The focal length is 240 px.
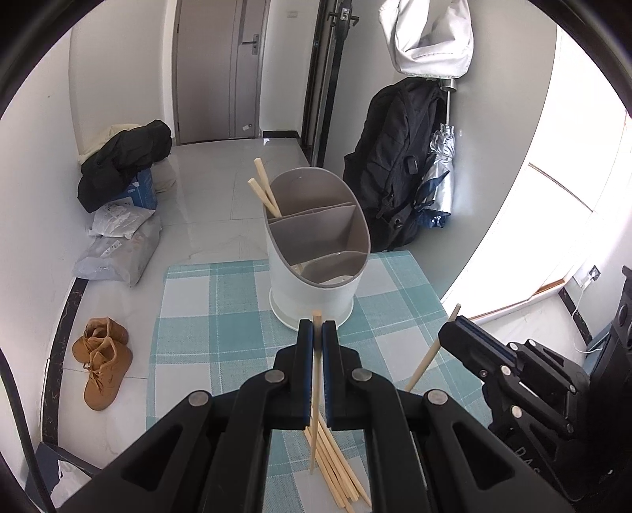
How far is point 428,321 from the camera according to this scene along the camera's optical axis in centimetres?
34.2

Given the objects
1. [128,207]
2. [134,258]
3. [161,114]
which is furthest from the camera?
[161,114]

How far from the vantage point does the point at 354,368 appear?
8.2cm

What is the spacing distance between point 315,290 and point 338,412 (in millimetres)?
176

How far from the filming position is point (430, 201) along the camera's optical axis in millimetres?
429

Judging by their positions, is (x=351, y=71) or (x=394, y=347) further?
(x=351, y=71)

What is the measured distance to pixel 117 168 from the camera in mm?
682

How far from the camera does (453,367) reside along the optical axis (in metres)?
0.29

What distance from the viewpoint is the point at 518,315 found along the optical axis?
936 mm

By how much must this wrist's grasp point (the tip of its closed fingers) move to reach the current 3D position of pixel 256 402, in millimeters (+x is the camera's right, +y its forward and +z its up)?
(-17, -66, -6)

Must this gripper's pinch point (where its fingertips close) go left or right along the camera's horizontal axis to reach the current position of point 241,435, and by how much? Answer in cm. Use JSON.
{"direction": "left", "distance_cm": 1.9}

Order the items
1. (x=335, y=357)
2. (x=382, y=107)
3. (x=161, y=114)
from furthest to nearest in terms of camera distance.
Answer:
(x=161, y=114) → (x=382, y=107) → (x=335, y=357)

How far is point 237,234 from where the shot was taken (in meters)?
1.07

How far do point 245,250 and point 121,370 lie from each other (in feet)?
2.28

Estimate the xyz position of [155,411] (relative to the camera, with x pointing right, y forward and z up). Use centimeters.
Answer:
(-18.5, 20.0, -16.4)

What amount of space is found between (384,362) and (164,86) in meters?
2.55

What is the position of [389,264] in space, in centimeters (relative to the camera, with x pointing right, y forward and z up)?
(13.3, 42.2, 0.9)

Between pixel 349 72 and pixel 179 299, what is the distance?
3.509ft

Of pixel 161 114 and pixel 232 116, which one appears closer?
pixel 161 114

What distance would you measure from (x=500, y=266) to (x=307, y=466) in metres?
0.61

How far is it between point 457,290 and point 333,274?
417mm

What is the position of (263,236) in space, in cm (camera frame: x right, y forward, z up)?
(-23.6, 108.3, 14.6)

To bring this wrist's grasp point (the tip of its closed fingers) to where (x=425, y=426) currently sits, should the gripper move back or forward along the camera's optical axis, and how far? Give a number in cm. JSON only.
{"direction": "back", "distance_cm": 7.2}

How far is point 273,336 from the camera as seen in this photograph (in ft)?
0.99

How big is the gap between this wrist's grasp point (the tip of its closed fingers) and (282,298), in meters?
0.15

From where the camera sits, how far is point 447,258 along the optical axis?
499 millimetres

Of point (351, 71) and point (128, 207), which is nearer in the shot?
point (351, 71)
